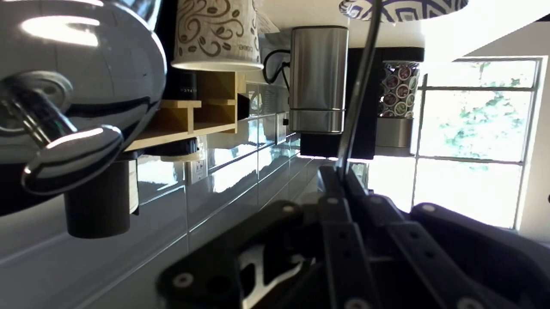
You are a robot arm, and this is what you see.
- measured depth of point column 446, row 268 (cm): 8.1
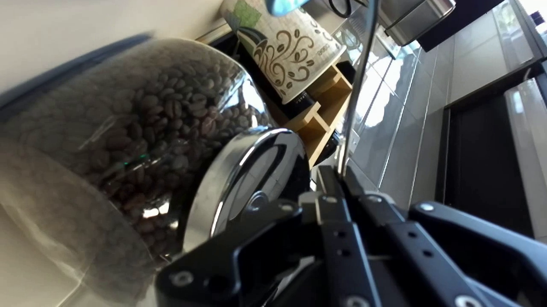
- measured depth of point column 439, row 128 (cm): 107.2
